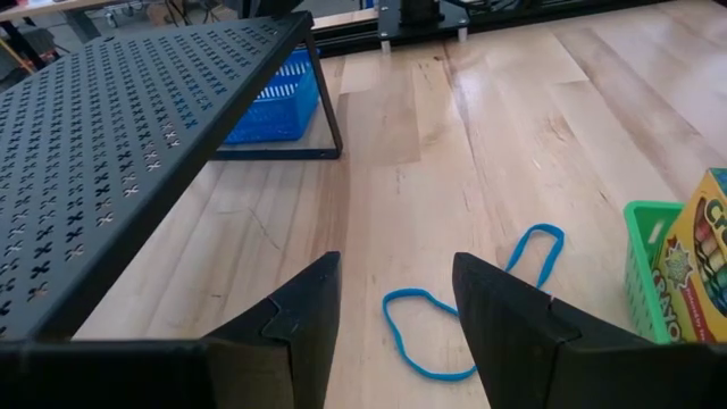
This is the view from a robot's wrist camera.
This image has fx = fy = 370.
(1) Looking at this photo, would you say the point at <494, 205> is nearer to the camera than the point at <267, 198>?
Solution: yep
(2) Let me know the depth of the point at <643, 301>. Use cm.
Solution: 17.1 cm
(3) What depth does the camera see the point at <38, 143> at, in cm?
Solution: 20.1 cm
(4) Calculate the distance from the point at <63, 64> to the point at <38, 143>. Use cm.
Solution: 13.5 cm
(5) Does the camera see the point at <620, 99> at a greater distance than the point at <63, 64>?
Solution: yep
(6) From where this photo was taken, how far away is the point at <465, 198>, in cm?
Solution: 30.1 cm
